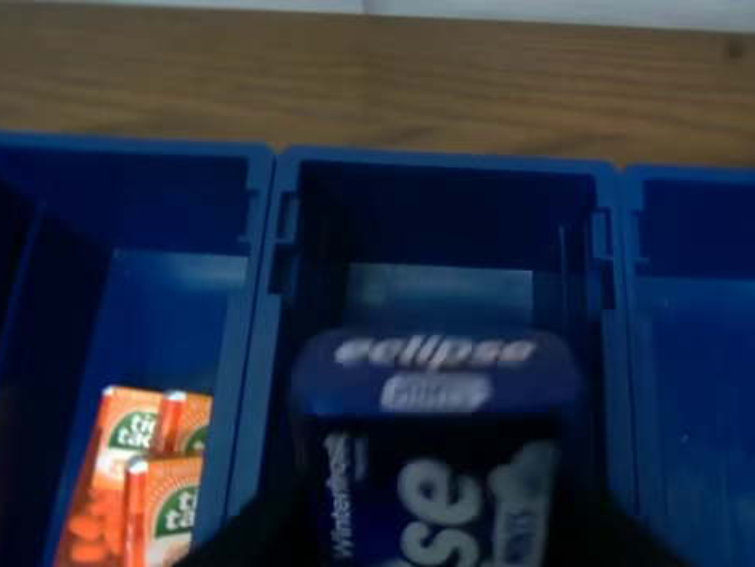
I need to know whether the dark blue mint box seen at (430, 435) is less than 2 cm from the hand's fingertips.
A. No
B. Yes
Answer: A. No
